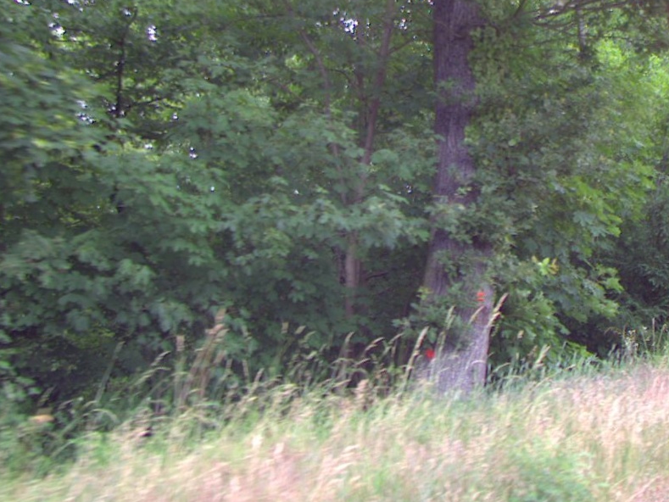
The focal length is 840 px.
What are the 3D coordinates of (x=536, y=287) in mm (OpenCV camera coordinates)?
(2444, 424, 10220)

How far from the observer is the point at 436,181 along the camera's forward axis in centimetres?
928

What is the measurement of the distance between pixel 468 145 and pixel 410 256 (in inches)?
63.6

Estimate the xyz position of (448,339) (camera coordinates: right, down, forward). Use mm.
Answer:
(1197, 897, 8885)

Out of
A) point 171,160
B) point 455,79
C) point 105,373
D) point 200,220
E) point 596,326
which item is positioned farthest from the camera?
point 596,326

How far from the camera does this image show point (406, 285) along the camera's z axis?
1050 cm

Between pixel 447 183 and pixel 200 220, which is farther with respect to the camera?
pixel 447 183

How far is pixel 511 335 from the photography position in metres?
10.2

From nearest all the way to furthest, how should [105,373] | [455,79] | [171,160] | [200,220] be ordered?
[200,220]
[171,160]
[455,79]
[105,373]

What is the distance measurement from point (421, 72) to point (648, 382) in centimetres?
509

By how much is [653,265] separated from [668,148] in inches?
135

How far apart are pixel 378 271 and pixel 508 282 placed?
1680 millimetres

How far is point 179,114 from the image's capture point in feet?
30.8

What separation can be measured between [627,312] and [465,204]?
4.31m

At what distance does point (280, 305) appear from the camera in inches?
363

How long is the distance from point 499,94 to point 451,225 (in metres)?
1.43

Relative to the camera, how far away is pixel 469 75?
354 inches

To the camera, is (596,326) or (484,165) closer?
(484,165)

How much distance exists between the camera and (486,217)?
856 cm

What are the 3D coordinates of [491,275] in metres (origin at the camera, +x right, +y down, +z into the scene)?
(1.67, 0.25, 9.02)

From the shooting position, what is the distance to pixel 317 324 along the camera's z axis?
31.0ft

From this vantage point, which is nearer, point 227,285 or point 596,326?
point 227,285

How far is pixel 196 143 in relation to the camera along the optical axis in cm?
929
